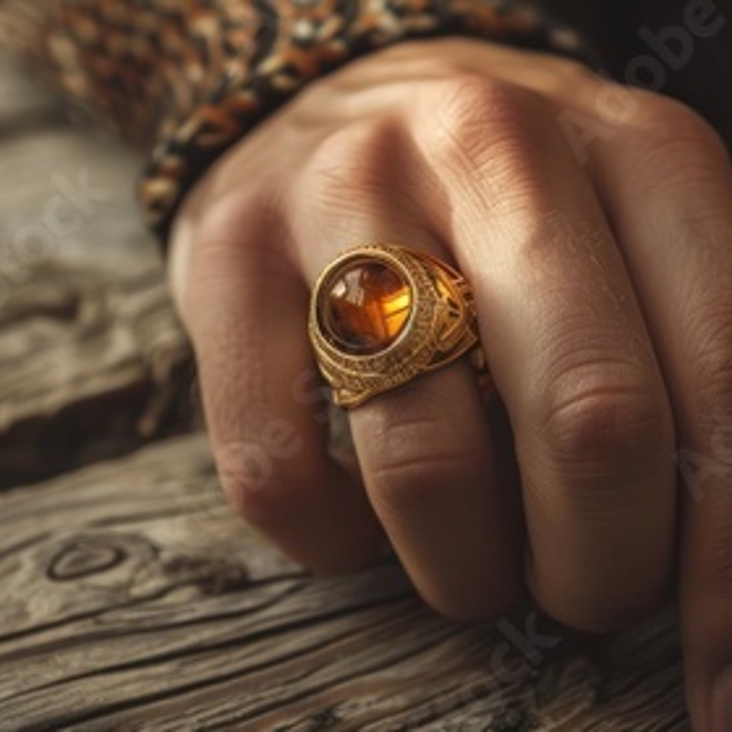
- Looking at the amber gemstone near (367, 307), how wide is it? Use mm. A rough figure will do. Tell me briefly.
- About 13 mm, judging by the image.
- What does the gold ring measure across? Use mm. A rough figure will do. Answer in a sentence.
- That'd be about 22 mm.
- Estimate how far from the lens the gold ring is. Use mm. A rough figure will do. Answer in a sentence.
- I'd say 216 mm.
